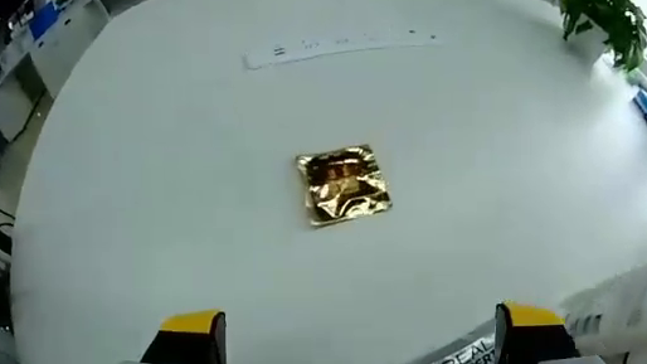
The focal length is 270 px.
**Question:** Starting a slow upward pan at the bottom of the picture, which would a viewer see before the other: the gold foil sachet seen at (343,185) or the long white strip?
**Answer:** The gold foil sachet

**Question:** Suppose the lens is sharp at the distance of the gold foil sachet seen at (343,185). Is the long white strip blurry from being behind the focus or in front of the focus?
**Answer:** Behind the focus

